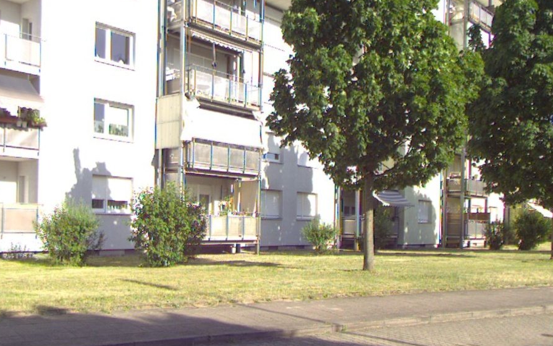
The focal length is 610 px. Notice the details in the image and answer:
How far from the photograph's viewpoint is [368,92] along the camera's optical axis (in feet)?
48.0

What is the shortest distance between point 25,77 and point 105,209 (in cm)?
552

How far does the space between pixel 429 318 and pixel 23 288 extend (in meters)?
6.42

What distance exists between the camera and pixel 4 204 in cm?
1914

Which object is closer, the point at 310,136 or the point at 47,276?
the point at 47,276

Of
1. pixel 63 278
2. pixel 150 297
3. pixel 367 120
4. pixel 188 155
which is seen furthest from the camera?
pixel 188 155

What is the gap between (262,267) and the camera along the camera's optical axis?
15350mm

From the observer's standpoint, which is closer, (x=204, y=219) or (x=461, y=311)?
(x=461, y=311)

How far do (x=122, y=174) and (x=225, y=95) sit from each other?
22.5 feet

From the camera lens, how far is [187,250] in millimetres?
19839

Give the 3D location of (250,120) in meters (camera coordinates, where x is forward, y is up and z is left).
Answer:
(27.20, 2.20, 1.21)

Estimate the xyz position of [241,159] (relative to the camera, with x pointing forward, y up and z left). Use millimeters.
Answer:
(26461, 540, 1556)

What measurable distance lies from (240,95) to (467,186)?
70.1 ft

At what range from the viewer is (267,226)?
30586 millimetres

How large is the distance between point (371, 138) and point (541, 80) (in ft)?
34.7

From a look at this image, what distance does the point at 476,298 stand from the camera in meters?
11.3

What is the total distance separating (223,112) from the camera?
25.8 meters

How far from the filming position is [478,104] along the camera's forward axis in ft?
78.7

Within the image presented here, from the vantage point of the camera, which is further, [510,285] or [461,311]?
[510,285]

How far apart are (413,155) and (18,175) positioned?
46.2ft

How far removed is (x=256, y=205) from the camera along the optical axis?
2761 centimetres

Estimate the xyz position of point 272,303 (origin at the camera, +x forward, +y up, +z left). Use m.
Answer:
(9.67, -1.99, 0.07)

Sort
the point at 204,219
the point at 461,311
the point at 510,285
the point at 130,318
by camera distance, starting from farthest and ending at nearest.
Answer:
the point at 204,219 > the point at 510,285 > the point at 461,311 > the point at 130,318
